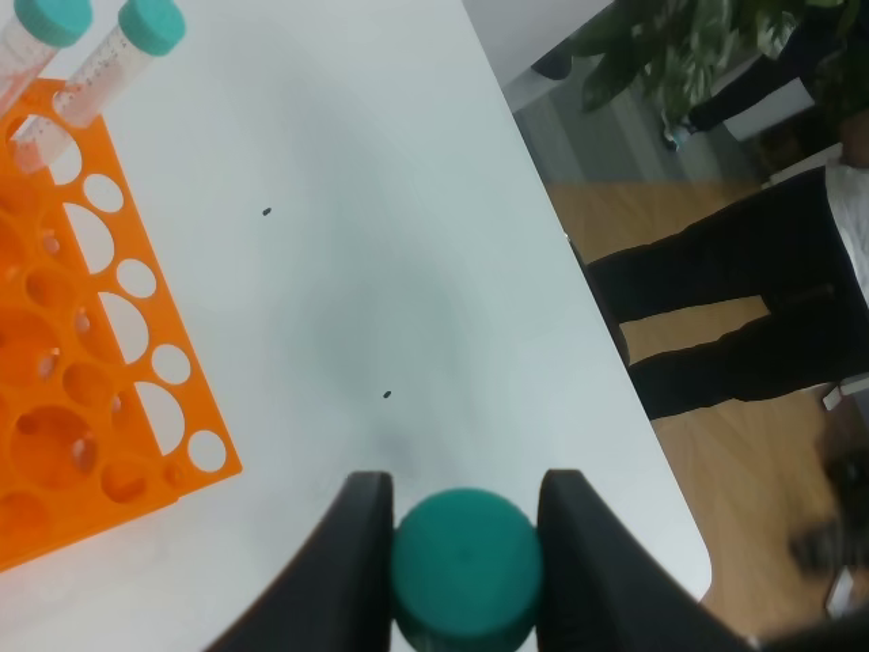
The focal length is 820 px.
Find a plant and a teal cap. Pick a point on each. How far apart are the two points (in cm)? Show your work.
Plant: at (679, 56), depth ≈ 166.0 cm
Teal cap: at (465, 563), depth ≈ 10.7 cm
Difference in the image plane ≈ 74.6 cm
Depth difference = 166.0 - 10.7 = 155.3 cm
Distance = √(difference in the image plane² + depth difference²) = √(74.6² + 155.3²) = 172.3 cm
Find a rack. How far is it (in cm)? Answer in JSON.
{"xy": [82, 409], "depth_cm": 28.6}
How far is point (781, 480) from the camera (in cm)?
317.6
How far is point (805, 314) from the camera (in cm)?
144.7
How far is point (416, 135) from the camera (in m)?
0.614
